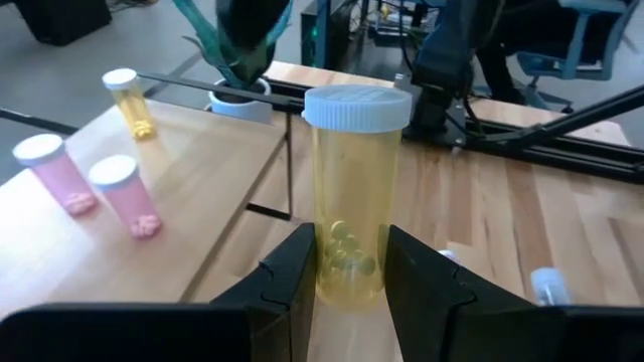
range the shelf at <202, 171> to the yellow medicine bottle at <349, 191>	24 centimetres
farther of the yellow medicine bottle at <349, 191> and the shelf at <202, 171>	The shelf
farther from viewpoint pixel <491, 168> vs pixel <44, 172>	Pixel <491, 168>
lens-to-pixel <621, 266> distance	41 centimetres
